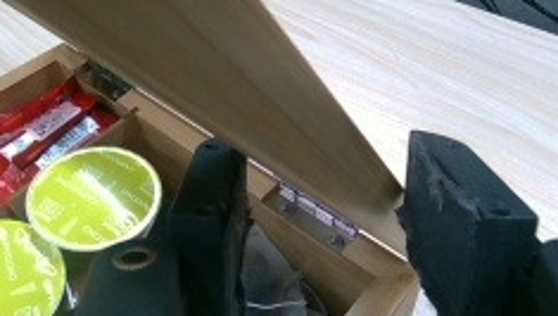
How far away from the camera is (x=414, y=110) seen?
0.344 meters

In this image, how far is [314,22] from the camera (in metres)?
0.420

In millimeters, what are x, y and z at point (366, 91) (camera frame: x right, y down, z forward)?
(61, -47, 360)

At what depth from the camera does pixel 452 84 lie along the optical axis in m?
0.361

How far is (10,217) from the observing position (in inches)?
8.41

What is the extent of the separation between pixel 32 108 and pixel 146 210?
3.77 inches

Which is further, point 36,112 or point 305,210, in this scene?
point 36,112

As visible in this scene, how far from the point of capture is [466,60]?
1.240 ft

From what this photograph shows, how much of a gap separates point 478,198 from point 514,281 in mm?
12

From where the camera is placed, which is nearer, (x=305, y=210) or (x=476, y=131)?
(x=305, y=210)

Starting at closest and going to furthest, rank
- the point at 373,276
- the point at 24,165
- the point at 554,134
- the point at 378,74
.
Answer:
1. the point at 373,276
2. the point at 24,165
3. the point at 554,134
4. the point at 378,74

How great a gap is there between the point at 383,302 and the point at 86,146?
0.473 feet

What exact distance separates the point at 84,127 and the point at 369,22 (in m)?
0.256

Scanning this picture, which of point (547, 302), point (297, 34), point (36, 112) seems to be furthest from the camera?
point (297, 34)

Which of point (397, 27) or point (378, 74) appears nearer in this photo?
point (378, 74)

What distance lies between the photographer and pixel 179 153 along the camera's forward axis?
0.771 ft

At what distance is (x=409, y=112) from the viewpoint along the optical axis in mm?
343

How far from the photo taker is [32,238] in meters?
0.203

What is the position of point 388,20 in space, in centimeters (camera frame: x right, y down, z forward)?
(8.9, -11.3, 41.7)

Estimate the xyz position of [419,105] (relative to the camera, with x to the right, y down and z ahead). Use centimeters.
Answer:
(9.5, -3.6, 34.8)

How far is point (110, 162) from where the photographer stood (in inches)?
8.83

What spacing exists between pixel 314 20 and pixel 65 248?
0.954ft

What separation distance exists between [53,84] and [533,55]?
0.329 meters
